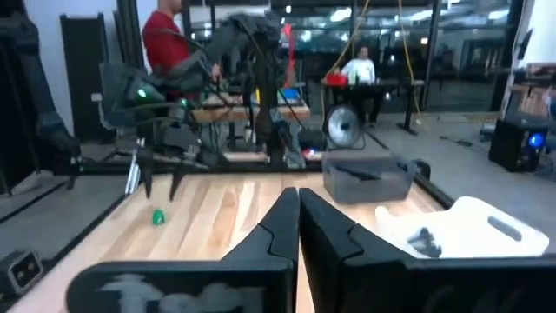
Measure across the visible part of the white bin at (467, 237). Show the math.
Physical span ~ 21.2 cm
Edges: (379, 229), (528, 226)
Span in the image = sqrt((528 - 379)**2 + (229 - 226)**2) = 149 px
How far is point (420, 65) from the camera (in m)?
4.509
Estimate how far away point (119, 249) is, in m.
0.490
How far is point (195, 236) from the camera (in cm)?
52.8
